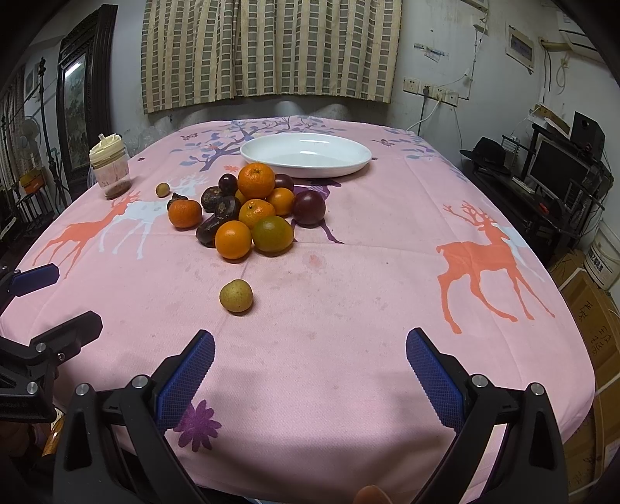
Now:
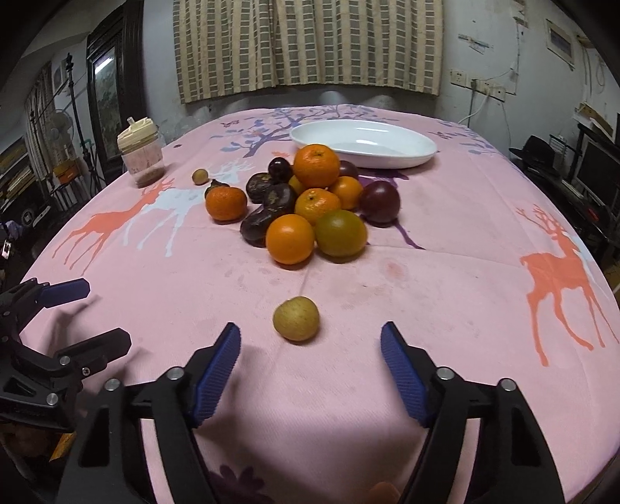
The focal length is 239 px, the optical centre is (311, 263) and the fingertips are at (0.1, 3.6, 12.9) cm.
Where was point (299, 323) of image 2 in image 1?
[237, 297]
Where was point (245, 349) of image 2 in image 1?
[201, 321]
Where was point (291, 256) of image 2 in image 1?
[233, 253]
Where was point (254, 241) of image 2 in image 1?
[207, 243]
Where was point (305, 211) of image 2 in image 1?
[246, 218]
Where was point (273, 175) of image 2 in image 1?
[223, 189]
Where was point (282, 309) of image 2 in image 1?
[225, 289]
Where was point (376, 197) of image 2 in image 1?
[303, 204]
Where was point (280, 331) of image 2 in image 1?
[225, 305]
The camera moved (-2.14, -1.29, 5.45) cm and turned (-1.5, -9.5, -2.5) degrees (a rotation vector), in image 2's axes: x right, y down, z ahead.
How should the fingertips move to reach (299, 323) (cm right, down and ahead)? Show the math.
Same point in image 1: (237, 297)
Lens distortion: small
Without the rotation = (237, 297) rotated by (1.5, 9.5, 2.5) degrees = (278, 287)
Parallax in y = 287 − 323 = -36 px
Pixels from centre = 287 − 263 = 24 px
Depth = (focal length × move down − pixels from centre × move ahead) ÷ parallax = (239 × (-1.29) − 24 × 5.45) ÷ (-36) = (-308.31 − 130.8) ÷ (-36) = -439.11 ÷ (-36) = 12.2 cm
Right of the camera = (x − centre x) × depth ÷ focal length = (299 − 311) × 12.2 ÷ 239 = -0.6 cm
Down from the camera = (y − centre y) × depth ÷ focal length = (323 − 263) × 12.2 ÷ 239 = 3.1 cm
Offset = (right, down, depth) − fingertips = (-0.6, 3.1, 12.2) − (0.1, 3.6, 12.9) = (-0.7, -0.5, -0.7) cm
Between the fingers? yes
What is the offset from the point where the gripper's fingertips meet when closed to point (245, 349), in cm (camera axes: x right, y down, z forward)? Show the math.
Same point in image 1: (201, 321)
Lens distortion: significant, but it mostly cancels in the depth
Without the rotation = (201, 321) rotated by (1.5, 9.5, 2.5) degrees = (244, 307)
Parallax in y = 307 − 349 = -42 px
Pixels from centre = 307 − 263 = 44 px
Depth = (focal length × move down − pixels from centre × move ahead) ÷ parallax = (239 × (-1.29) − 44 × 5.45) ÷ (-42) = (-308.31 − 239.8) ÷ (-42) = -548.11 ÷ (-42) = 13.1 cm
Right of the camera ≈ -3.9 cm
Down from the camera ≈ 5.0 cm
Offset = (right, down, depth) − fingertips = (-3.9, 5.0, 13.1) − (0.1, 3.6, 12.9) = (-4.0, 1.4, 0.2) cm
Between the fingers? maybe
